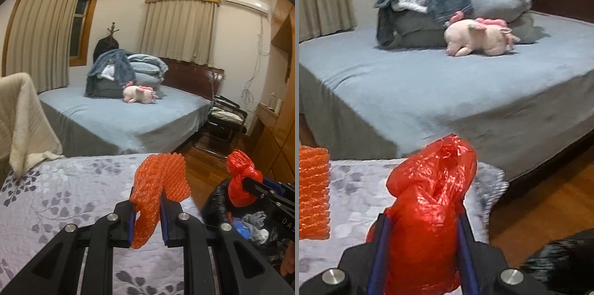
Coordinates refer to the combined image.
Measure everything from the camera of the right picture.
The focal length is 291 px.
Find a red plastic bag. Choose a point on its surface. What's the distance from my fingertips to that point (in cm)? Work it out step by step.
Where the fingertips would meet: at (425, 232), depth ≈ 12.9 cm
Red plastic bag: at (427, 215), depth ≈ 11.5 cm
Ahead = object depth − fingertip depth = 11.5 − 12.9 = -1.4 cm
Right of the fingertips ≈ 0.1 cm
Down from the fingertips ≈ -1.1 cm
Distance = √(ahead² + right² + down²) = √((-1.4)² + 0.1² + (-1.1)²) = 1.8 cm
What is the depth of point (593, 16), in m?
1.80
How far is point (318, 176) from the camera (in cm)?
19.5
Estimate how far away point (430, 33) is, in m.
1.35
